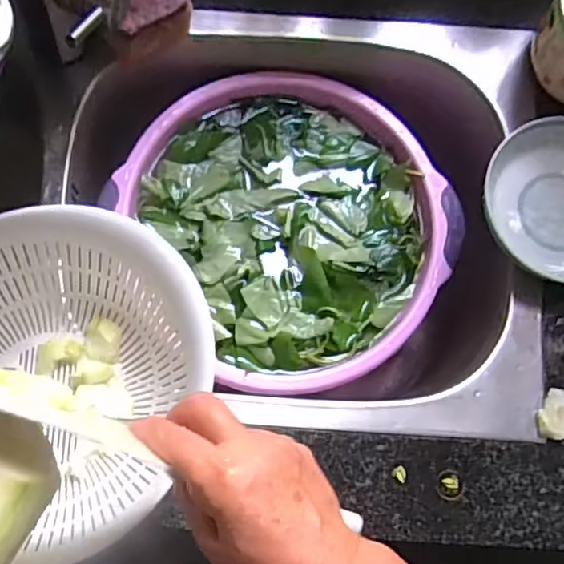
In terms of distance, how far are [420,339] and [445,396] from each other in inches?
6.30

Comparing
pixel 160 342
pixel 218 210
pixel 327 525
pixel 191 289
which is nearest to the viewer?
pixel 327 525

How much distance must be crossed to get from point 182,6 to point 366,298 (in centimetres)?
31.6

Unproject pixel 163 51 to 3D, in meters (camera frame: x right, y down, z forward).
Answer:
(-0.118, -0.210, 0.607)

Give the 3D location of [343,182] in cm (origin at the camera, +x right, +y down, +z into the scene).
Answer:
(5.7, -9.2, 64.0)

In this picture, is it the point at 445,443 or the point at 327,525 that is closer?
the point at 327,525

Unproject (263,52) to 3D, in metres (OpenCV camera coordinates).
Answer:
(-0.025, -0.221, 0.657)

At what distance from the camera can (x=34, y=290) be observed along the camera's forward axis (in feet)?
1.543

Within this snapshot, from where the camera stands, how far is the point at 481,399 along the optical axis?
522 mm

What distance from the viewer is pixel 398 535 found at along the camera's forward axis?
473mm

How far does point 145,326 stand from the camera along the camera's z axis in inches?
18.94

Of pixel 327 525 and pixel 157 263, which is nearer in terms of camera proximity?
pixel 327 525

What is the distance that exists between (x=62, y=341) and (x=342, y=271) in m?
0.282

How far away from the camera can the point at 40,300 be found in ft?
1.562

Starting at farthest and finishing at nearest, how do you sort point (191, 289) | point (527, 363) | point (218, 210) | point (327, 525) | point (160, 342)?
point (218, 210) → point (527, 363) → point (160, 342) → point (191, 289) → point (327, 525)

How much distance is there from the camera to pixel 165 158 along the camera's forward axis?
2.077 ft

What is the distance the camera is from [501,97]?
65.2 centimetres

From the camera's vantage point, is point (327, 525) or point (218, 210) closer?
point (327, 525)

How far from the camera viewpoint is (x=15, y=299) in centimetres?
46.8

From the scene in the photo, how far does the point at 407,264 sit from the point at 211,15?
30.5 cm

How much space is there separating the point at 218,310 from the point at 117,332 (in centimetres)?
12.8

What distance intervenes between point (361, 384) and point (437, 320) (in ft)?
0.366

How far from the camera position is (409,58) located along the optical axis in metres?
0.647
